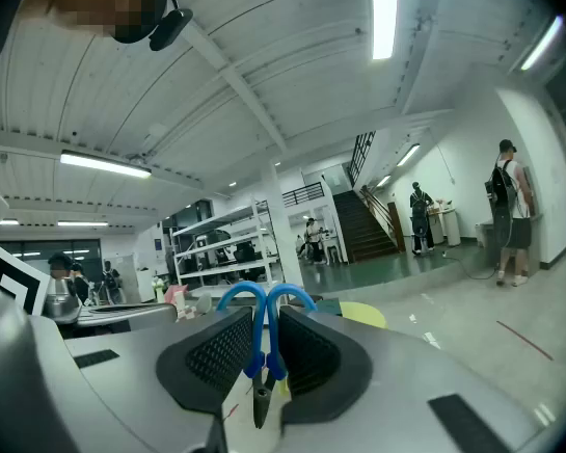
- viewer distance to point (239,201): 576 centimeters.
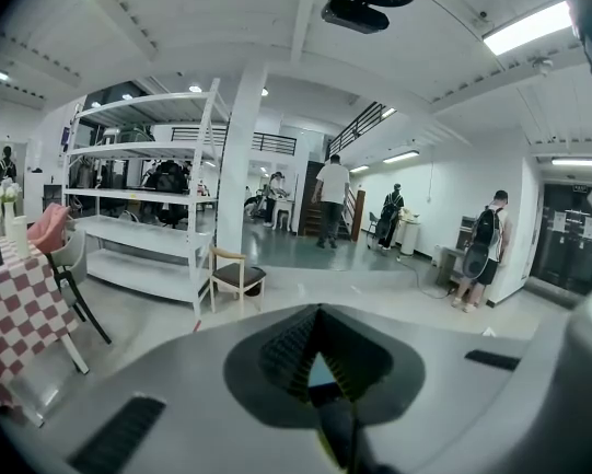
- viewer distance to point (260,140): 607 centimeters.
